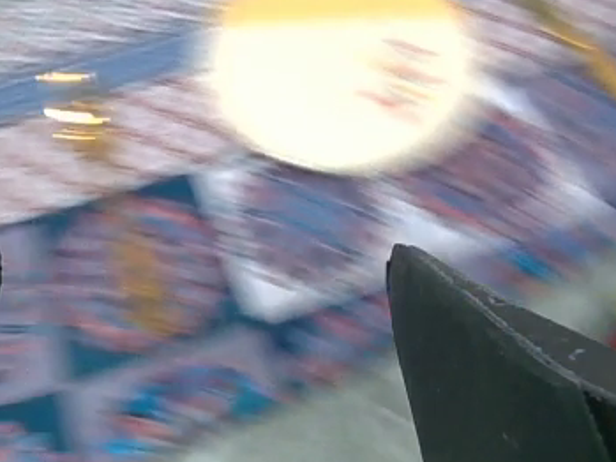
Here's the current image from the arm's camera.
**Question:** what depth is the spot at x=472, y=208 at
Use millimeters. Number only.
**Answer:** 459

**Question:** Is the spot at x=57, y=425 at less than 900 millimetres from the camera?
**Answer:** yes

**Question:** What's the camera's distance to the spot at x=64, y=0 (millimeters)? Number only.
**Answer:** 545

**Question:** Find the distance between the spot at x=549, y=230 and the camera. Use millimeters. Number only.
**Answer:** 449

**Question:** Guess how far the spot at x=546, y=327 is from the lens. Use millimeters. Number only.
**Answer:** 104

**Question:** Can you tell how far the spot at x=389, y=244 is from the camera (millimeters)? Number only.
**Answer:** 444

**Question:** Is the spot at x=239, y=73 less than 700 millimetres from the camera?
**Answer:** yes

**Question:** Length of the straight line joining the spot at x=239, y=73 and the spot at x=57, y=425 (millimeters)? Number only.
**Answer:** 273

